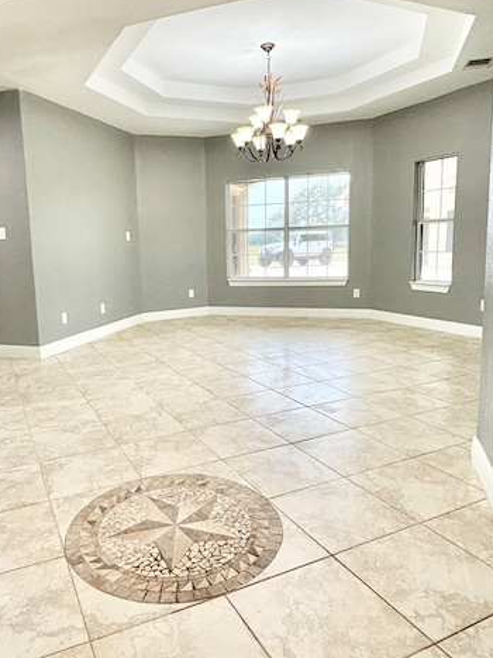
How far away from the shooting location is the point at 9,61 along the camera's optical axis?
11.8 ft

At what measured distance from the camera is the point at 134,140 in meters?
6.46

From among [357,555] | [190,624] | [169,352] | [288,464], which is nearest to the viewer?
[190,624]

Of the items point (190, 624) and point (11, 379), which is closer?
point (190, 624)

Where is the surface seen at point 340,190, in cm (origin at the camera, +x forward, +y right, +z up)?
(694, 127, 197)

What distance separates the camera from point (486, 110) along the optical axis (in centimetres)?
529

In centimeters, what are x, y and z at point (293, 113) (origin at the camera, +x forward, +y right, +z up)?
(472, 43, 212)

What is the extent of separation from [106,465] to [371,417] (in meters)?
1.75

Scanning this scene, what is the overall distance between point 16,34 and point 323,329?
4.63 metres

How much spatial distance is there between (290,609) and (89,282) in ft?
15.5

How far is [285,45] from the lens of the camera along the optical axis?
4617 millimetres

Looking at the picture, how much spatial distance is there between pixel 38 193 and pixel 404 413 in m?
3.98

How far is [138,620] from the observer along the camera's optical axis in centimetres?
157

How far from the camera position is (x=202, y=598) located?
65.8 inches

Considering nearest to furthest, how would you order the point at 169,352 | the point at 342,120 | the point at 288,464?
the point at 288,464, the point at 169,352, the point at 342,120

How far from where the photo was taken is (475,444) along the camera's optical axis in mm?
2620

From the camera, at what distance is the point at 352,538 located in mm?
2037

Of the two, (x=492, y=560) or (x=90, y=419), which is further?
(x=90, y=419)

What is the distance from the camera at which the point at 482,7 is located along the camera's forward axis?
3.31 metres

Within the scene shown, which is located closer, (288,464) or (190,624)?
(190,624)

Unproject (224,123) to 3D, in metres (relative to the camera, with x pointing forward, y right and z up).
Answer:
(6.17, -0.32, 2.69)

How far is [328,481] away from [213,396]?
1.43 metres

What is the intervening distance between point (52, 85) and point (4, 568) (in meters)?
4.20
